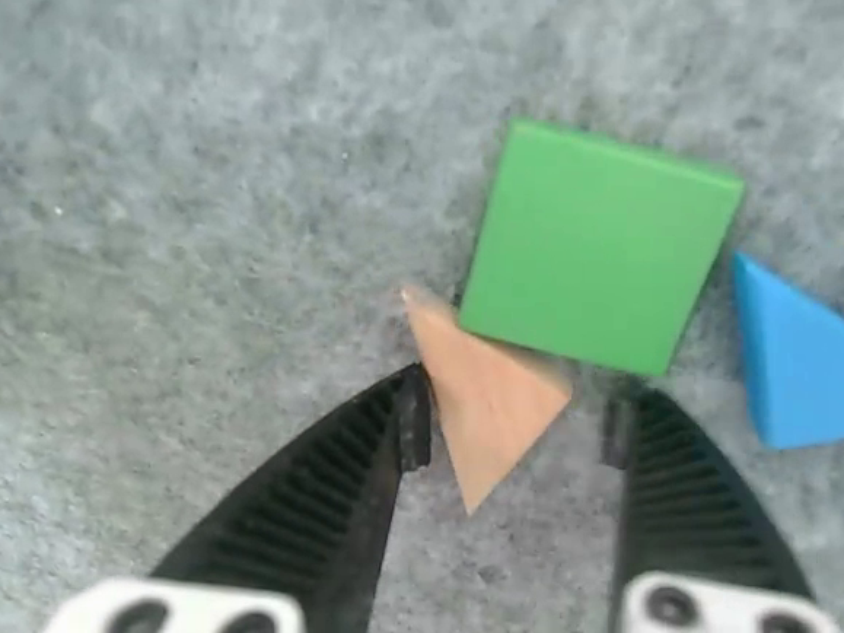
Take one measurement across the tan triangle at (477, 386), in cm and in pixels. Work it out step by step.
Actual size ≈ 2.1 cm
Opposite edges: (436, 400), (548, 365)
Size in pixels = √((548 − 436)² + (400 − 365)²) = 117 px
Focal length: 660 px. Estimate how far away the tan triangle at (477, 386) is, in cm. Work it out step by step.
Distance = focal length × actual size / size in pixels = 660 × 2.1 / 117 = 11.8 cm
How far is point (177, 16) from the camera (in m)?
0.10
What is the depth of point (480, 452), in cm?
12.2
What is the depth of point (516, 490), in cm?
13.5
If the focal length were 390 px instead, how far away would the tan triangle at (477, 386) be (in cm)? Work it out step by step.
Distance = focal length × actual size / size in pixels = 390 × 2.1 / 117 = 7.0 cm
